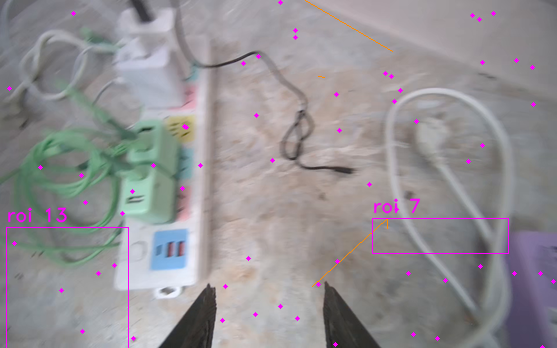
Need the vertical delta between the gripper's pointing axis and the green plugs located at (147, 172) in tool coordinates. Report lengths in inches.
up by 1.0 inches
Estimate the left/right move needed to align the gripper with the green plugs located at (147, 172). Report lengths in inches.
left by 3.9 inches
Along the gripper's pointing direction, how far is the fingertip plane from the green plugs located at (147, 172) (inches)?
3.6 inches
